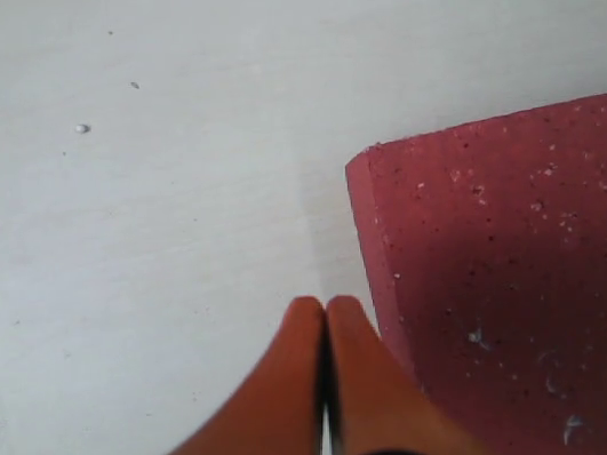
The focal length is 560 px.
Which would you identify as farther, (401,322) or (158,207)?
(158,207)

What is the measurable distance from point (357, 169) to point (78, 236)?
10.9cm

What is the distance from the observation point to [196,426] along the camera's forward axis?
218mm

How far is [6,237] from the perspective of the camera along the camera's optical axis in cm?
21.6

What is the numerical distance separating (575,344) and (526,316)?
0.058 feet

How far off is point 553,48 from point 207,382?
19.6cm

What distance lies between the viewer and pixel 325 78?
0.226 metres

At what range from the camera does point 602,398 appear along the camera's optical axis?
0.578 feet

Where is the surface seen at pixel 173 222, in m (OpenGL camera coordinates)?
(-0.051, 0.002, -0.221)

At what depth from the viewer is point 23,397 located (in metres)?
0.215

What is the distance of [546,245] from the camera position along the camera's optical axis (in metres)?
0.177

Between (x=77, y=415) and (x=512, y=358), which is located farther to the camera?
(x=77, y=415)

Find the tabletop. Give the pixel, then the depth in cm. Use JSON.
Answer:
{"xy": [125, 172], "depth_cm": 22.0}

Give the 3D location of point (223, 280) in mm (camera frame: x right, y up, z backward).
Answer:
(-31, -20, -221)

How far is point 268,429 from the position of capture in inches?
2.86

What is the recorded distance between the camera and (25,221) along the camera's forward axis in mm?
217

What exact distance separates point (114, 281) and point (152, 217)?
0.091 ft

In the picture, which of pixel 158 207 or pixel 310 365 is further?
pixel 158 207
